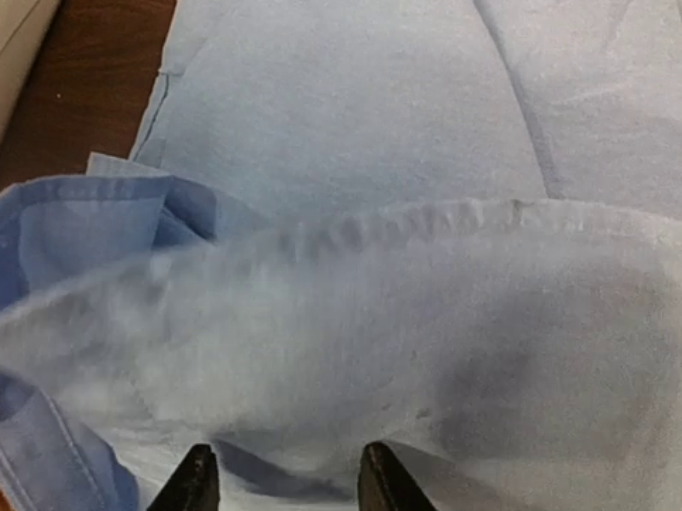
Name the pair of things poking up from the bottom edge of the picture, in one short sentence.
They are the tips of the gripper's two fingers.
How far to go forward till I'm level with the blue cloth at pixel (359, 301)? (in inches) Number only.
1.6
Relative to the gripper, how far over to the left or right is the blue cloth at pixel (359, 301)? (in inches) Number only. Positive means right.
0.7
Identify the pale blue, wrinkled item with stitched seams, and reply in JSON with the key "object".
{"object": "cloth"}
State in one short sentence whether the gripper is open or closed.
The gripper is open.
